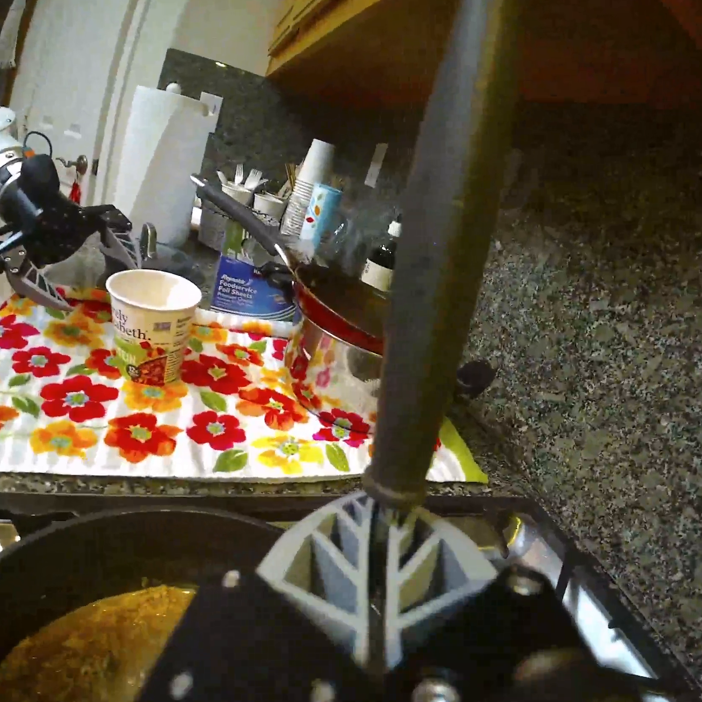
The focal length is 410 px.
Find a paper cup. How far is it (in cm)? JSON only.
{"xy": [160, 319], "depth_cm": 36.7}
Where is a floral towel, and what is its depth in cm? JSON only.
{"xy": [40, 397], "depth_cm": 32.8}
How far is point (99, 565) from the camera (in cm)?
14.1
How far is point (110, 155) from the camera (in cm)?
125.6
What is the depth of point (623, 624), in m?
0.30
